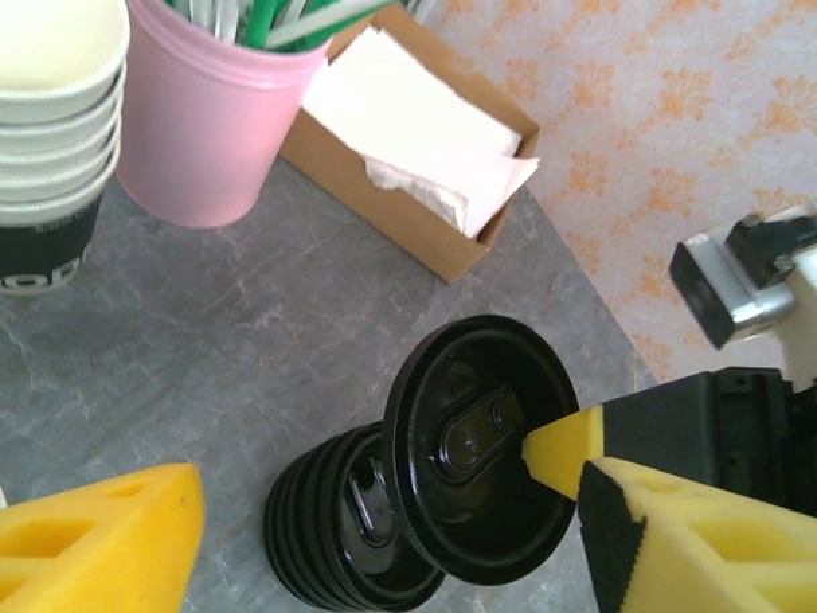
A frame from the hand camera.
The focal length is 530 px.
Q1. If the lid at pixel 475,492 were nudged slightly to the left in the image, would the gap between it and the stacked paper cups at pixel 24,116 in the photo shrink?
A1. yes

Q2. If a tracker's offset is estimated x minus true x (rightward positive), and it put the estimate on the lid at pixel 475,492 when the truth was the stacked paper cups at pixel 24,116, is the offset negative or positive?
A2. positive

